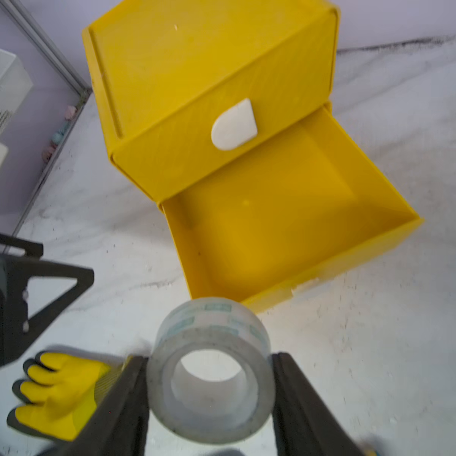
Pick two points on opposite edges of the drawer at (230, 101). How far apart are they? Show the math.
Physical size ≈ 20.0 cm
Opposite edges: (97, 101), (325, 101)
Size in the image = 325 − 97 = 228 px
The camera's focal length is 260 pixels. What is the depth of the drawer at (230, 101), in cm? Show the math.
Depth = focal length × physical size ÷ size in the image = 260 × 20.0 ÷ 228 = 22.8 cm
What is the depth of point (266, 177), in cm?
29.9
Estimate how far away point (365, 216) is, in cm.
25.2
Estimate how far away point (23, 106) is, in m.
0.621
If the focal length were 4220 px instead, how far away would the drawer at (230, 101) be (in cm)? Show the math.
Depth = focal length × physical size ÷ size in the image = 4220 × 20.0 ÷ 228 = 370.2 cm
